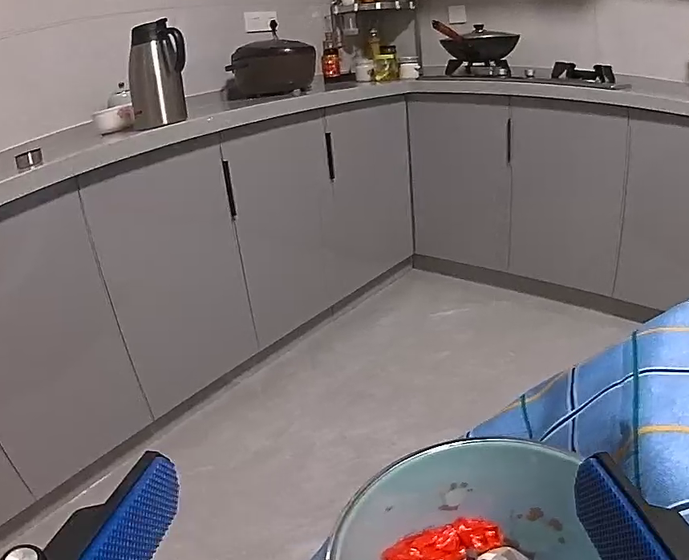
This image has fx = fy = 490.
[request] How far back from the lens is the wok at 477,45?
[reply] Approximately 164.6 centimeters
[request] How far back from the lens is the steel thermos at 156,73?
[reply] Approximately 101.9 centimeters
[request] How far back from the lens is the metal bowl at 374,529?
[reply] Approximately 32.8 centimeters
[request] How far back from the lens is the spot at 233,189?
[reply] Approximately 125.0 centimeters
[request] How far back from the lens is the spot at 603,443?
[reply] Approximately 35.8 centimeters
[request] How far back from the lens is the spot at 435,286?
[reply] Approximately 189.9 centimeters
